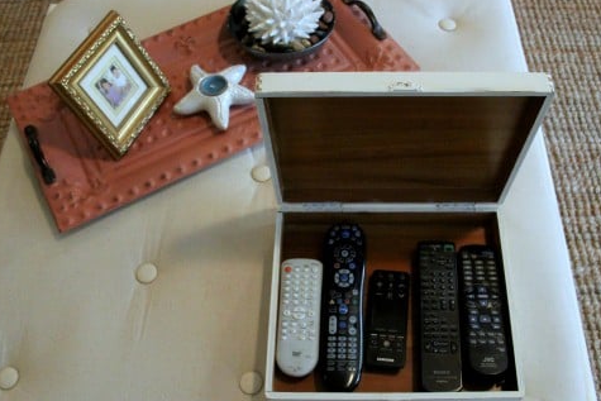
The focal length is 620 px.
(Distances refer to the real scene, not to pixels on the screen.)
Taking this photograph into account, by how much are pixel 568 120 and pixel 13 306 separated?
103cm

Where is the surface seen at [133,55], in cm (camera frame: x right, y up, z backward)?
(-23, 20, -87)

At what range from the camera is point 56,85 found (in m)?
0.77

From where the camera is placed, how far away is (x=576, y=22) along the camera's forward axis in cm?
134

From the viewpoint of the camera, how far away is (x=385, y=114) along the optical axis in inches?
24.0

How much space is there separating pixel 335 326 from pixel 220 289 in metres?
0.16

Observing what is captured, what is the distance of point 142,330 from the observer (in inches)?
28.5

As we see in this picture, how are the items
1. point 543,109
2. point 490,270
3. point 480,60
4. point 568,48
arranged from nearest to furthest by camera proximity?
1. point 543,109
2. point 490,270
3. point 480,60
4. point 568,48

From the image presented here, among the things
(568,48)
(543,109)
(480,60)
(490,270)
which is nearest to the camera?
(543,109)

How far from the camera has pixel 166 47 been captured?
947mm

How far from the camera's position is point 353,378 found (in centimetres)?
65

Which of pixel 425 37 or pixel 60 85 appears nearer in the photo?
pixel 60 85

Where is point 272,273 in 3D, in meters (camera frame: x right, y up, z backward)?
(-0.03, -0.08, -0.70)

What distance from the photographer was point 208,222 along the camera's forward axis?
797 mm

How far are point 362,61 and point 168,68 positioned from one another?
288 millimetres

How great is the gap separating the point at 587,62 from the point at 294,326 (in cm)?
97

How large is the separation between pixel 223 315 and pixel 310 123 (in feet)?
0.85

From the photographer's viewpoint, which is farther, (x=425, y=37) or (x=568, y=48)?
(x=568, y=48)

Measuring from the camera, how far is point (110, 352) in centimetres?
71

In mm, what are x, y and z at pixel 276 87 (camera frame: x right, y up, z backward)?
(-22, 102, -560)

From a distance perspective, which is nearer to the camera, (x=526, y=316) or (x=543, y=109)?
(x=543, y=109)

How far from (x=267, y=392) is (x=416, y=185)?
0.29 metres

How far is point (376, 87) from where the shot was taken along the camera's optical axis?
1.82ft
